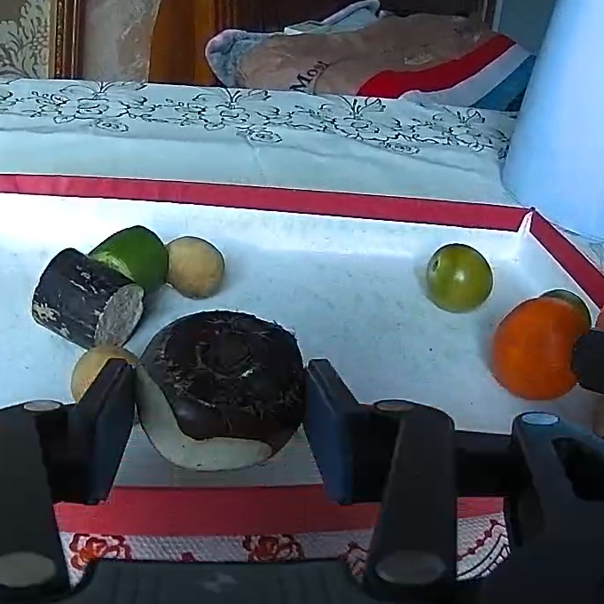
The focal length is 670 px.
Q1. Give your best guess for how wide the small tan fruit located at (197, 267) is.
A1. 25 millimeters.

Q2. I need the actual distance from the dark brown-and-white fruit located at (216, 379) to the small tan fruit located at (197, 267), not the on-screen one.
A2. 152 millimeters.

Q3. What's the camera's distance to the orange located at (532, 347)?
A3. 243 millimeters.

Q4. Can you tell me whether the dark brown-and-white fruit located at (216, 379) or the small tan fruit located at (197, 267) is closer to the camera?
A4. The dark brown-and-white fruit.

